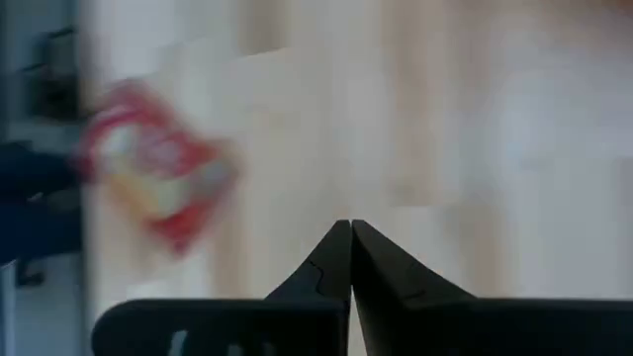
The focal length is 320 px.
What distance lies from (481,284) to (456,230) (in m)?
0.04

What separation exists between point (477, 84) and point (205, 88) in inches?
9.32

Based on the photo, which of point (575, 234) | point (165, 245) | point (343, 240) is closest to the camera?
point (343, 240)

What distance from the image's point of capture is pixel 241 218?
0.28 meters

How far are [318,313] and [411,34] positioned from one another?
0.892 ft

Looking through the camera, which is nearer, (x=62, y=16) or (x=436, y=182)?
(x=436, y=182)

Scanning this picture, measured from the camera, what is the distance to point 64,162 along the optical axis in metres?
0.34

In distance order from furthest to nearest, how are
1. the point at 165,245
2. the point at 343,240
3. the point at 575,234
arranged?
1. the point at 165,245
2. the point at 575,234
3. the point at 343,240

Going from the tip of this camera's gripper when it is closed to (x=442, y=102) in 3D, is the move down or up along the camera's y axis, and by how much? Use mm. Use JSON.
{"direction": "up", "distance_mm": 78}

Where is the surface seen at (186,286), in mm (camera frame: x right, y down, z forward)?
(-115, 95, 283)

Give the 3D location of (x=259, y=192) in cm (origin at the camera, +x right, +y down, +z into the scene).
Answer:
(-4.9, 1.2, 27.7)

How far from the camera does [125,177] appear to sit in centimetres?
31.8

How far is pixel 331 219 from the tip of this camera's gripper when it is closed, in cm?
15.3

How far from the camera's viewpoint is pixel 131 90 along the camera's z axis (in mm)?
331

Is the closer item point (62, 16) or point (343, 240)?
point (343, 240)

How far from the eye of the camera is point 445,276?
240 mm

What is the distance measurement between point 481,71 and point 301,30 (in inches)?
6.04

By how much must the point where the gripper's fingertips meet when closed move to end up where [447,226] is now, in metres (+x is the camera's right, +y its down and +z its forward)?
(0.088, 0.018, 0.133)

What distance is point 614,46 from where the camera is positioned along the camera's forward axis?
224 mm

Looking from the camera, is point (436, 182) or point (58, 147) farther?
point (58, 147)

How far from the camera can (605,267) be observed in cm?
21.7

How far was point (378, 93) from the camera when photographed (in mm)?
262

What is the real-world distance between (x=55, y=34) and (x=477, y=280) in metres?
0.50

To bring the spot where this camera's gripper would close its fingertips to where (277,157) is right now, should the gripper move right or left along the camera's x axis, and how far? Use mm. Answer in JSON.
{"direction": "left", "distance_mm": 45}

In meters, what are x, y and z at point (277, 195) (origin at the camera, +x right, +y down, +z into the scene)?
(-0.034, 0.014, 0.274)

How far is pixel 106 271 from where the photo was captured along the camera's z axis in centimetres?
30.9

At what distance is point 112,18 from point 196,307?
423 mm
